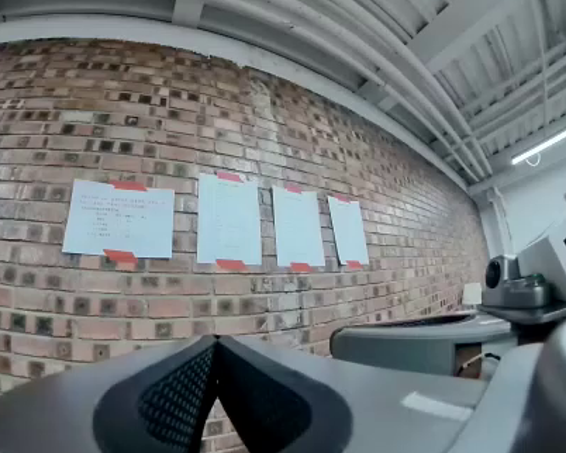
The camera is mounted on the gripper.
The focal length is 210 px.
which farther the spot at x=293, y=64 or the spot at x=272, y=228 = the spot at x=293, y=64
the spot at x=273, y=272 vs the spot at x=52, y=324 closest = the spot at x=52, y=324
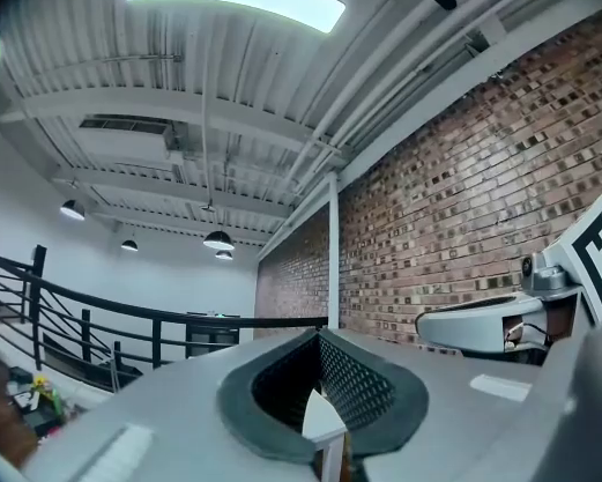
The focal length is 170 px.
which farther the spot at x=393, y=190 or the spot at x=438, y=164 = the spot at x=393, y=190
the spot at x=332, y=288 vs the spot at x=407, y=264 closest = the spot at x=407, y=264
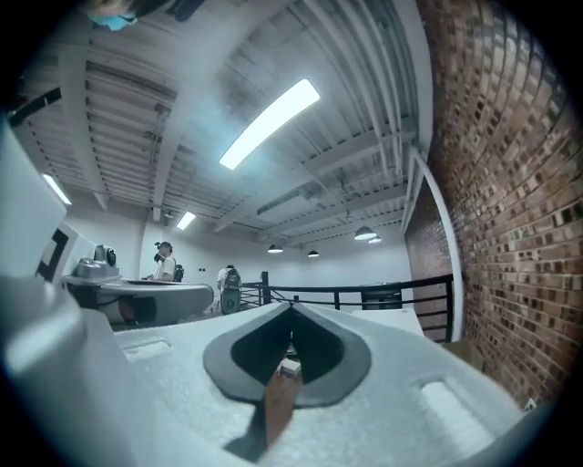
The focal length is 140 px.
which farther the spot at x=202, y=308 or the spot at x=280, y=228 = the spot at x=280, y=228
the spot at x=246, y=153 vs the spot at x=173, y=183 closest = the spot at x=246, y=153
